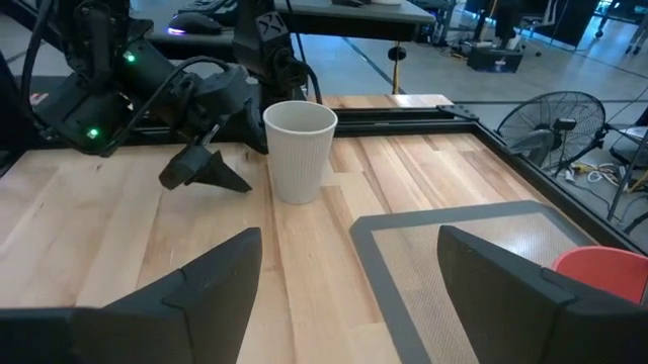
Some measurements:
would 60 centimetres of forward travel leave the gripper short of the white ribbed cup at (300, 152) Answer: no
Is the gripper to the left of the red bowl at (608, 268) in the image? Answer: yes
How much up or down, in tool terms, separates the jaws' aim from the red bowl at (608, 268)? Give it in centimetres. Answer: down 11.7 centimetres
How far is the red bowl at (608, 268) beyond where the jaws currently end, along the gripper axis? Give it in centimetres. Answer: 15.0 centimetres
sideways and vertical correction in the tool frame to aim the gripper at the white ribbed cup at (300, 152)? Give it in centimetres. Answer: left 3.4 centimetres and down 3.8 centimetres
